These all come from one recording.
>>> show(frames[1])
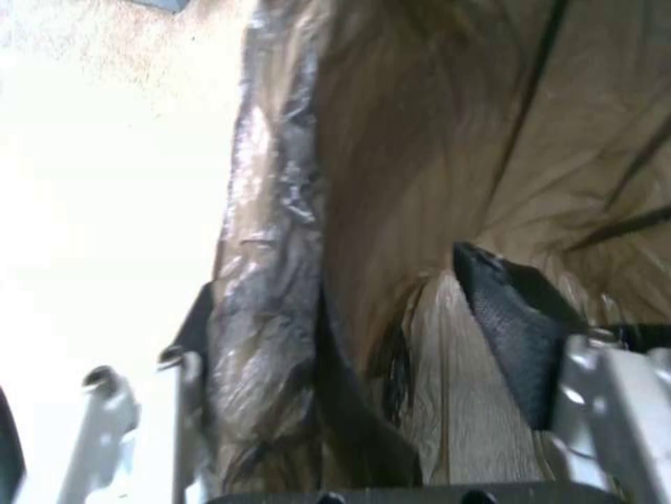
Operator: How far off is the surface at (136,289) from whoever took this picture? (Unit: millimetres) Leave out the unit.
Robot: 352
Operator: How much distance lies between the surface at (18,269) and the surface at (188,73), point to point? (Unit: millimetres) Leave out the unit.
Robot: 253
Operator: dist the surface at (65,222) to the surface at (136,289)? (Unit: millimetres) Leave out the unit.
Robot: 117
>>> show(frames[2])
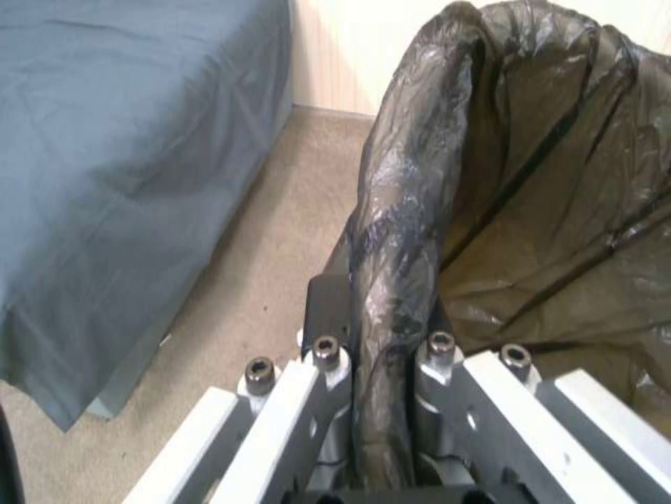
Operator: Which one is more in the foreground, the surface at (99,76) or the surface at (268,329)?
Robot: surface at (99,76)
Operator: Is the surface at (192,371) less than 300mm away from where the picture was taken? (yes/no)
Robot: No.
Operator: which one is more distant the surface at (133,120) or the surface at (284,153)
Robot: surface at (284,153)
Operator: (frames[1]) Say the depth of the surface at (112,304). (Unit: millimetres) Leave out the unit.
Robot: 349
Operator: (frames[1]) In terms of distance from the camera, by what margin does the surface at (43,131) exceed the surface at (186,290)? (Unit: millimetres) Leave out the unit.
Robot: 79
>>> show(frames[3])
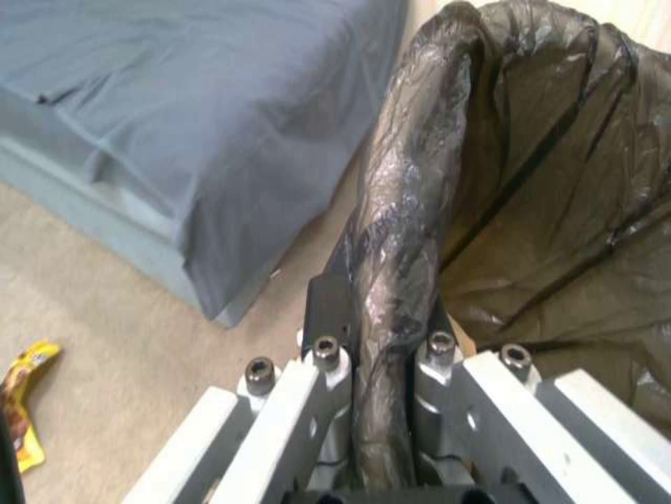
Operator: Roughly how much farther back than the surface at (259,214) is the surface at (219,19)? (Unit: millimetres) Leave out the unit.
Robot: 112
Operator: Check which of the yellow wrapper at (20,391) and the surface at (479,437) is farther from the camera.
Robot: yellow wrapper at (20,391)
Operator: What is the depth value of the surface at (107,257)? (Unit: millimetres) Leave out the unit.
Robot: 688
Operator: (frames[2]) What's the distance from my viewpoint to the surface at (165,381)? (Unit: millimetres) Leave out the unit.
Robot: 563
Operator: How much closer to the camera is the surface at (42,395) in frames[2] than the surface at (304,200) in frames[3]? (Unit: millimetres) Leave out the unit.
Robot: 182
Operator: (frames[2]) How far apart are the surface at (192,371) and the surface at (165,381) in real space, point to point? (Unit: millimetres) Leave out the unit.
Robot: 44
